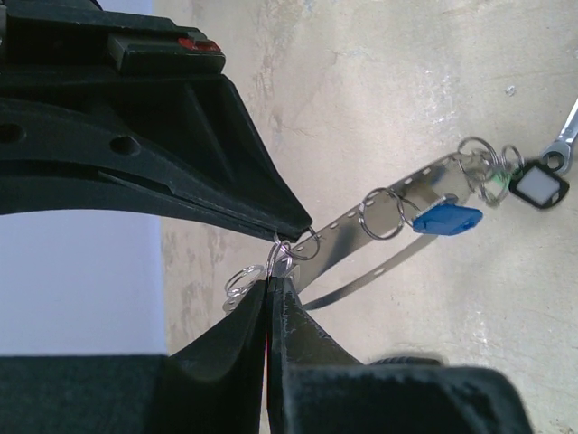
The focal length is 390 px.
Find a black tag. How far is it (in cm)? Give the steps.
Location: (537, 185)
Edge pixels: (528, 203), (549, 168)
Apparent size = √((549 − 528)² + (203 − 168)²) = 41 px
Physical size ≈ 2.5 cm
Distance from the camera = focal length × physical size ÷ apparent size = 390 × 2.5 ÷ 41 = 23.8 cm
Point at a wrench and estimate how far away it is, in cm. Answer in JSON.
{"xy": [558, 153], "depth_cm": 25.1}
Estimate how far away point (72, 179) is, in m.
0.140
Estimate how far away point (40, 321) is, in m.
0.606
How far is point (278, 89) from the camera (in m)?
0.469
